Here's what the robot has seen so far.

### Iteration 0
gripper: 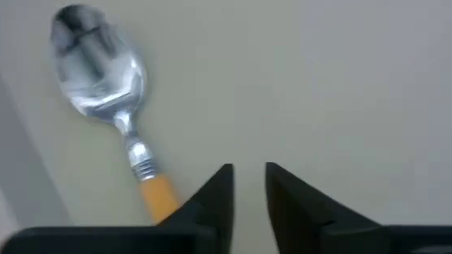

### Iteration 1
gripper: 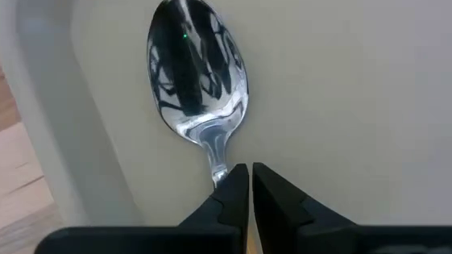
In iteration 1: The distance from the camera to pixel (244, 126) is 12.4 centimetres.
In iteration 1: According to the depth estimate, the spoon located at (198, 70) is 11.7 centimetres from the camera.
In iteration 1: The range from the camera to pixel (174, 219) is 12.3 centimetres.
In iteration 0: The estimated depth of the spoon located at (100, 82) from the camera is 14.9 centimetres.
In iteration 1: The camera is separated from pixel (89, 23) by 12.9 centimetres.
